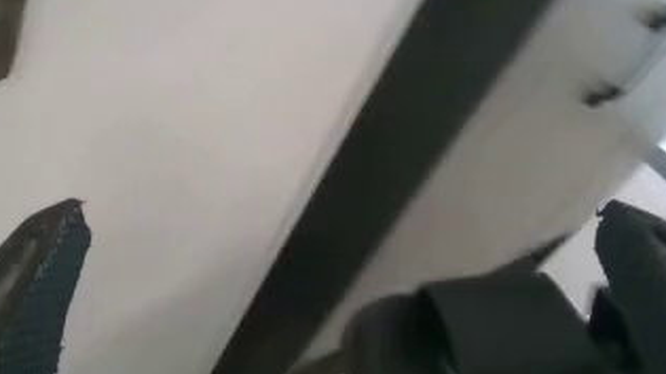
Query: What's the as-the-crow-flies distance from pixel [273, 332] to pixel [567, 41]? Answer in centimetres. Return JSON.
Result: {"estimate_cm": 54.0}
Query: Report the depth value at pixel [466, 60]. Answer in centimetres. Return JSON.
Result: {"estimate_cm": 59.9}
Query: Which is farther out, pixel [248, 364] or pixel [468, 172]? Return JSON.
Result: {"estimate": "pixel [248, 364]"}
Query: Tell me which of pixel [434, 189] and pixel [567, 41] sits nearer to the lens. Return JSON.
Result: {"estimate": "pixel [567, 41]"}
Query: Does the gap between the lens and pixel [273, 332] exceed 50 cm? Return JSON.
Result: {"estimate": true}
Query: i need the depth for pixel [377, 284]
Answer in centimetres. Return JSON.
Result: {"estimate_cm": 87.3}
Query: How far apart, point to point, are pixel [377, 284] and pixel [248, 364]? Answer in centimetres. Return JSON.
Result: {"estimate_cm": 28.0}
